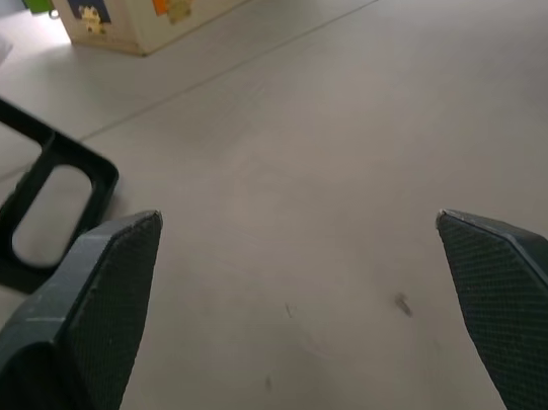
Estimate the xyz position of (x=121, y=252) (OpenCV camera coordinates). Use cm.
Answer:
(-2.9, 0.9, 7.4)

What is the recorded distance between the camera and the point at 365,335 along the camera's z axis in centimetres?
12.7

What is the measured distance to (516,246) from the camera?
0.074m

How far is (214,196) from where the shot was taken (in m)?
0.185

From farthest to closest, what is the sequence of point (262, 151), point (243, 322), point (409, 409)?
1. point (262, 151)
2. point (243, 322)
3. point (409, 409)

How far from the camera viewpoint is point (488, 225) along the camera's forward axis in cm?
8.5

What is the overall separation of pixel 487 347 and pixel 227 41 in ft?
1.049

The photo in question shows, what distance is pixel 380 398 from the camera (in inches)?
4.30

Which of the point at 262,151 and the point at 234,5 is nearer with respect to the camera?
the point at 262,151

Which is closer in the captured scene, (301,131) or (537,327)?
(537,327)

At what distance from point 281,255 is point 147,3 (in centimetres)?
26.8

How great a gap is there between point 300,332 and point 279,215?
0.057m

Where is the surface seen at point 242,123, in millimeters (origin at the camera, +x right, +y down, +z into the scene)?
(-19, -48, 234)

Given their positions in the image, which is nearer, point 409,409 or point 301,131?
point 409,409

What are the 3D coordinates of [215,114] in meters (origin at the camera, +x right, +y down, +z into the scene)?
(-0.036, -0.056, 0.245)

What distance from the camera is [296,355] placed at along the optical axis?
0.125 metres

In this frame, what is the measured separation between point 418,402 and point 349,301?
1.60 inches

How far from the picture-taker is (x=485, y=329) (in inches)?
3.17

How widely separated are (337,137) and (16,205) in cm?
15.1

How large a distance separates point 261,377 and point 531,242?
0.269 feet

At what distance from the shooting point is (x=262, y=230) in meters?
0.167

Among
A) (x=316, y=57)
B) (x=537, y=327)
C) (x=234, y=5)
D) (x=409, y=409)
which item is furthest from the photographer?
(x=234, y=5)

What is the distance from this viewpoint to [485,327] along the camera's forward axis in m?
0.081
